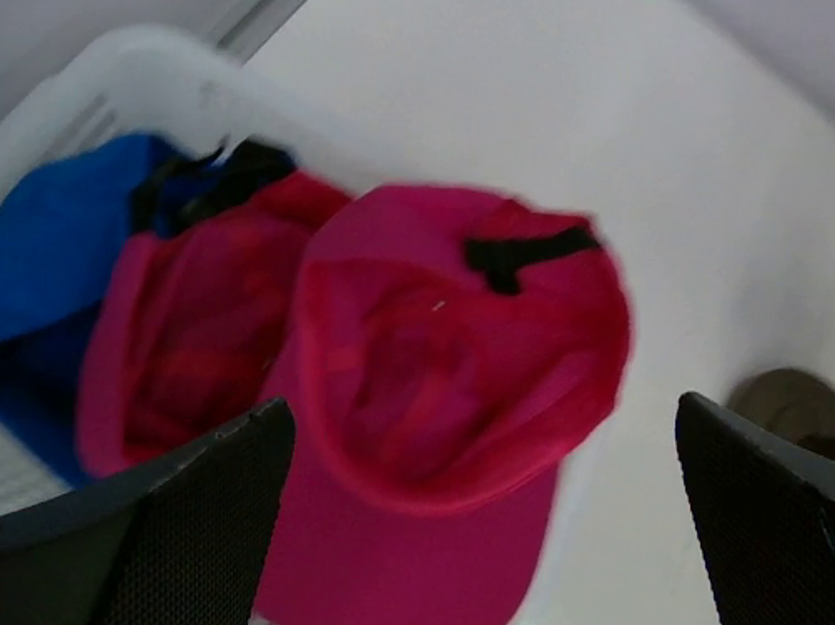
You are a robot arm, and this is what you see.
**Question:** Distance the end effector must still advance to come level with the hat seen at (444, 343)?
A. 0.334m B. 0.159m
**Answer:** B. 0.159m

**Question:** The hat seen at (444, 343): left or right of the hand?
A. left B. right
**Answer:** A. left

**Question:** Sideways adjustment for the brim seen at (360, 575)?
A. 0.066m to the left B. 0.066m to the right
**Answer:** A. 0.066m to the left

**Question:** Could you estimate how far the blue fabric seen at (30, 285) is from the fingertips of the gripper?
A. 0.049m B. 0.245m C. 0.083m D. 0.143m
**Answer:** B. 0.245m

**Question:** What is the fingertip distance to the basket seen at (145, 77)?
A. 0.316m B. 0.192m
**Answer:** A. 0.316m

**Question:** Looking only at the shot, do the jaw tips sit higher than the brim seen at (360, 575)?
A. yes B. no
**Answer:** A. yes

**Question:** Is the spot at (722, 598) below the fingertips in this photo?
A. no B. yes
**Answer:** B. yes

